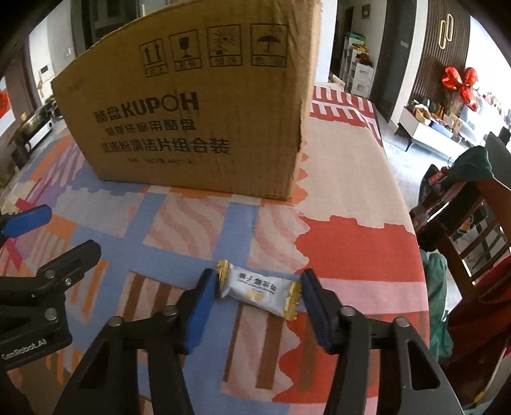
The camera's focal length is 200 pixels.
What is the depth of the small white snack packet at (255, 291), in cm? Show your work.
True size ≈ 1.9 cm
Edge pixels: (252, 305), (261, 274)
Size in pixels = sqrt((261 - 252)^2 + (305 - 274)^2) = 32 px
Distance = focal length * true size / size in pixels = 200 * 1.9 / 32 = 11.9 cm
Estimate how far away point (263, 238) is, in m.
0.141
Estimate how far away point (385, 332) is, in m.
0.061
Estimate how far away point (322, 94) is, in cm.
32.6
